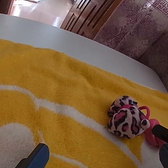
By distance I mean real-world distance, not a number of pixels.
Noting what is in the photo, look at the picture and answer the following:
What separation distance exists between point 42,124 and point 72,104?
52mm

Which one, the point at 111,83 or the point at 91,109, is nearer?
the point at 91,109

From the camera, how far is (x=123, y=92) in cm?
24.6

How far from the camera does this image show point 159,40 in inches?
17.08

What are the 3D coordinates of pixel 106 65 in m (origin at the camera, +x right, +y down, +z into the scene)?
(0.051, -0.043, 0.305)

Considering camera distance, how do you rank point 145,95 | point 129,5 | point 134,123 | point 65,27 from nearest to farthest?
point 134,123, point 145,95, point 129,5, point 65,27

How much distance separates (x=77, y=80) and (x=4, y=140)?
5.54 inches

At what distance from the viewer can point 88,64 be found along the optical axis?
25.5 centimetres

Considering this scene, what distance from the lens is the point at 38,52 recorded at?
0.706 ft

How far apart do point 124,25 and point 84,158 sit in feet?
2.04

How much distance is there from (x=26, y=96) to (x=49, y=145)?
6.6 cm

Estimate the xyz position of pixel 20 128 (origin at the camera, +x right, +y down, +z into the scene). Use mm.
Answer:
(-67, 43, 121)

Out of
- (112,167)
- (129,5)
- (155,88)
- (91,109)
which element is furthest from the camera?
(129,5)

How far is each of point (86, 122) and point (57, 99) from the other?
4.9 centimetres

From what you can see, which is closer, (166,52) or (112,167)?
(112,167)

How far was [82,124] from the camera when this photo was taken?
0.526ft

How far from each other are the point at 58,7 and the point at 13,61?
2990 millimetres

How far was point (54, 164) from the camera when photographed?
11.1 cm

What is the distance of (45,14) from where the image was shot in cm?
205.0

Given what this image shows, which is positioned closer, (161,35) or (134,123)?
(134,123)

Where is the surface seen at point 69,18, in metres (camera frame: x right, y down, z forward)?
(-0.175, -0.725, 1.336)

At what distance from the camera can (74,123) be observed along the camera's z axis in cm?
15.6

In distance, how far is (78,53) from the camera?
282mm
